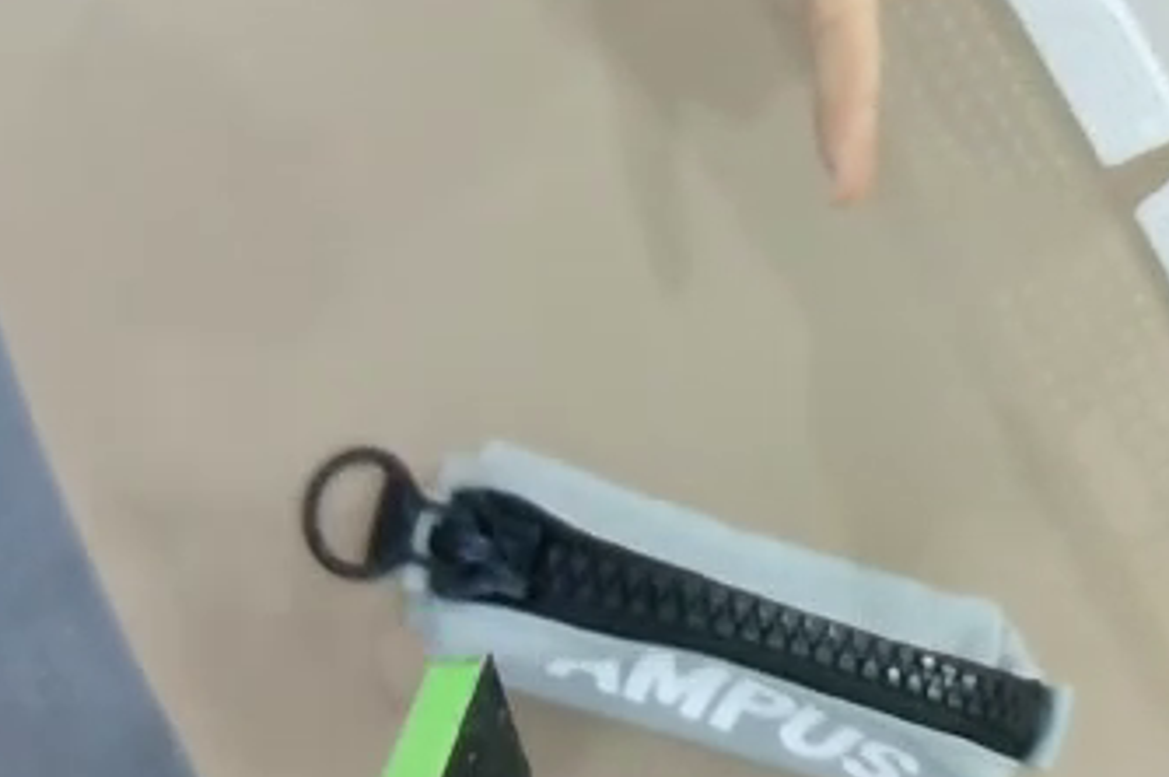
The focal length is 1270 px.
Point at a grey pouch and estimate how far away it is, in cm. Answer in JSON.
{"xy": [624, 607], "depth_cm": 35.0}
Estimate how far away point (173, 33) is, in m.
0.44
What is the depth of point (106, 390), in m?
0.41
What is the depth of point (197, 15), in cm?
44.7
